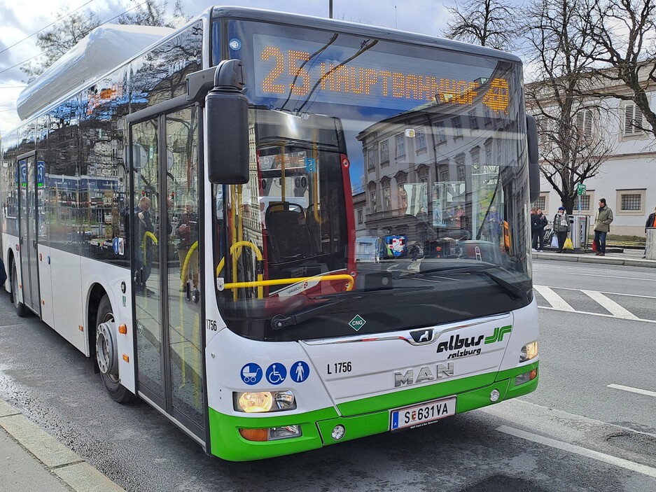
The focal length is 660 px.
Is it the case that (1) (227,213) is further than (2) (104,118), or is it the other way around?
(2) (104,118)

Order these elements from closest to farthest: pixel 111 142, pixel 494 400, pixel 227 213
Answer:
pixel 227 213 → pixel 494 400 → pixel 111 142

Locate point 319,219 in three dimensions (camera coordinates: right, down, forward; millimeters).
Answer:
(-48, -155, 3867)

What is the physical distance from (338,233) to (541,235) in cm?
2424

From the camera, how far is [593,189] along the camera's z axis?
3647cm

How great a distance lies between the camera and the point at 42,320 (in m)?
9.20

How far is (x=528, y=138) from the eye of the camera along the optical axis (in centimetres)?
507

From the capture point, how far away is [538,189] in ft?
17.3

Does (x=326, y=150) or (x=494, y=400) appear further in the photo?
(x=494, y=400)

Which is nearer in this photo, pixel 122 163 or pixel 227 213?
pixel 227 213

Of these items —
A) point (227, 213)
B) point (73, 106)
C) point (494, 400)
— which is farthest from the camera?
point (73, 106)

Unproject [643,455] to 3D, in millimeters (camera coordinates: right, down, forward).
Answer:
(2221, 1476, 4625)

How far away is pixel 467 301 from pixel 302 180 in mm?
1395

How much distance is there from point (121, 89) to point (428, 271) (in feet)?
9.81

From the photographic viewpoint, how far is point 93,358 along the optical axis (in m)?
6.52

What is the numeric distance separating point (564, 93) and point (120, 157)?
25.8 m

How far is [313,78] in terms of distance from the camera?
12.8 ft

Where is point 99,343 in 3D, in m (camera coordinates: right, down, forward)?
(-2.08, 0.89, 6.07)

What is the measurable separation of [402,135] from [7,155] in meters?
8.17

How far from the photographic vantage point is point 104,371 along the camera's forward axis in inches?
237

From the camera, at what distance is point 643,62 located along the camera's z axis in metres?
23.6

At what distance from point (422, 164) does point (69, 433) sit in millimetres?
3452

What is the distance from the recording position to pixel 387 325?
4005 mm
